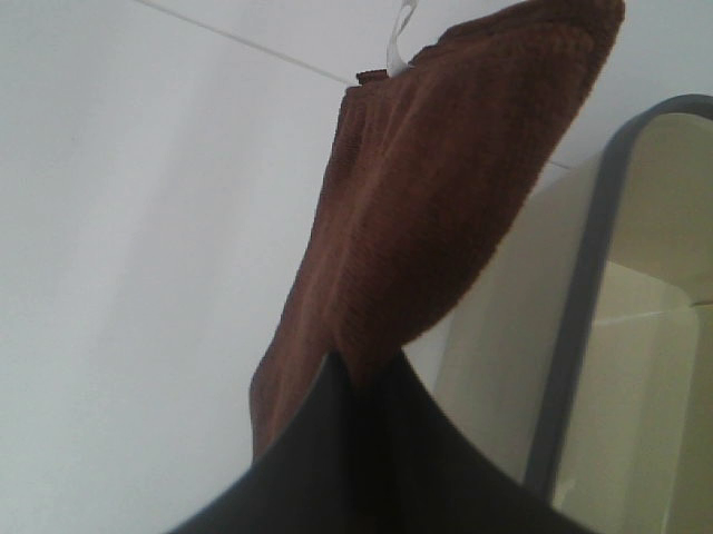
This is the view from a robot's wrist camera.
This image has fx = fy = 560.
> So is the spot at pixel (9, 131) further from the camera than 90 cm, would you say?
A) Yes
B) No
B
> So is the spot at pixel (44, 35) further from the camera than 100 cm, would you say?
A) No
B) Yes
A
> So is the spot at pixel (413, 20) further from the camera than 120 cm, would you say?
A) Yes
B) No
B
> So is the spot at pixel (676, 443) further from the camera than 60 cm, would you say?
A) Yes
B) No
B
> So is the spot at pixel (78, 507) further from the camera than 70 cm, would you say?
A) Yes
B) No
B
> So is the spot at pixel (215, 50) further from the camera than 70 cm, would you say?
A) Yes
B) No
B
